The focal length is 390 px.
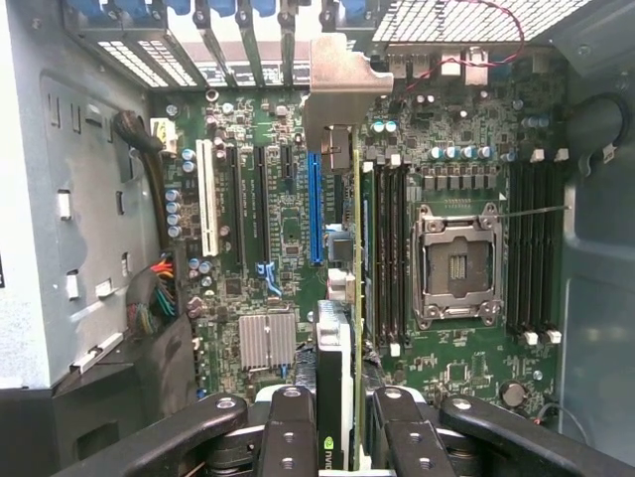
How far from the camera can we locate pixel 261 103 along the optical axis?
29.7cm

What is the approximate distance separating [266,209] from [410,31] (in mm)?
157

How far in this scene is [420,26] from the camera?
23.9 cm

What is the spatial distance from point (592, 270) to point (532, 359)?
92 mm

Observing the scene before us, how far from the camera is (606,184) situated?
0.920 ft

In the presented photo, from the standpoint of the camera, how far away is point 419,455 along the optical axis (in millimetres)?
76

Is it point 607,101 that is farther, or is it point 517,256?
point 517,256

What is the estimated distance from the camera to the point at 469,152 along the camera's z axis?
0.304 meters

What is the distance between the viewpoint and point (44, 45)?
0.561 ft

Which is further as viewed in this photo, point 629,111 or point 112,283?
point 629,111

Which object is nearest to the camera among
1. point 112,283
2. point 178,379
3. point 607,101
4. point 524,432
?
point 524,432

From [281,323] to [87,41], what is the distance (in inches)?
8.73

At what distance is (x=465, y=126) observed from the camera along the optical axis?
0.309 m

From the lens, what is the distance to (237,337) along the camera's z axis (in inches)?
12.40

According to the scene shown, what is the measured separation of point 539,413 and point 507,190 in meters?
0.191

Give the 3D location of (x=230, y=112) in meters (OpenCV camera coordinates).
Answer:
(-0.065, -0.099, 0.295)

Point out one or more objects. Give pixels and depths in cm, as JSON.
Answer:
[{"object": "motherboard", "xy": [289, 229], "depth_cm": 30.9}, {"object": "processor socket", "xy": [454, 260], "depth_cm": 31.8}, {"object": "gpu", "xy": [335, 348], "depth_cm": 12.3}]

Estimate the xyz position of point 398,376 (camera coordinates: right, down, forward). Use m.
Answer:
(0.069, 0.111, 0.327)
